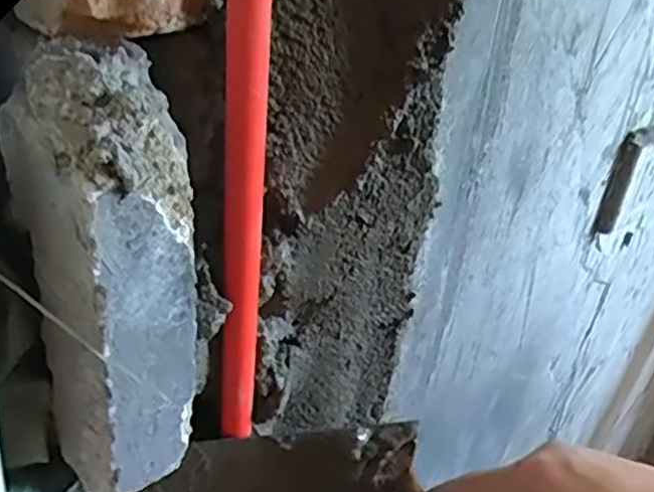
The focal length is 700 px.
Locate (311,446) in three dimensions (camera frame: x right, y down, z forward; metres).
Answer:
(-0.008, 0.104, 0.362)

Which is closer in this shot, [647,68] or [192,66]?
[192,66]

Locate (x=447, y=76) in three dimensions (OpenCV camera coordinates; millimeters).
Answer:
(55, -77, 318)

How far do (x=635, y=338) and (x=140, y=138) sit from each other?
0.620 meters

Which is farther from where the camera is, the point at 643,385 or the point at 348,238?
the point at 643,385

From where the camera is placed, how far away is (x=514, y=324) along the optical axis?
19.62 inches

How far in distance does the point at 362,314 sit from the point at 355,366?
0.037m

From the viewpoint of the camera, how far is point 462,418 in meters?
0.505

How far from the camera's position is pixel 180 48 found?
12.34 inches

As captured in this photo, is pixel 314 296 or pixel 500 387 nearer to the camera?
pixel 314 296

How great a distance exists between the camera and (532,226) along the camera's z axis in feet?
1.453

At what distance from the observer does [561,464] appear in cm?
33.2

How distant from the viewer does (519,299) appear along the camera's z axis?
0.484m

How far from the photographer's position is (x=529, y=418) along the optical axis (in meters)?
0.603

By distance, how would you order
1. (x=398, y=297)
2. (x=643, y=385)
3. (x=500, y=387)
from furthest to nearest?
(x=643, y=385) → (x=500, y=387) → (x=398, y=297)

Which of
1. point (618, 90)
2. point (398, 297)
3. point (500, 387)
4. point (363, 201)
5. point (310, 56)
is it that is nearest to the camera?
point (310, 56)

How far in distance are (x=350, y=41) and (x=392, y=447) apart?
20.7 centimetres

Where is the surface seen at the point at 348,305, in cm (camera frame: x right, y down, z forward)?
(1.1, 3.1, 36.2)

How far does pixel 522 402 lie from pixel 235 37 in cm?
43.2

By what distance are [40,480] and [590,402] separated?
0.528 meters

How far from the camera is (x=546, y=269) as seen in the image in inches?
19.28

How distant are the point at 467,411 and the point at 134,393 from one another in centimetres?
29.9

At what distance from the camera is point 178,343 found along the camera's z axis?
0.920 ft
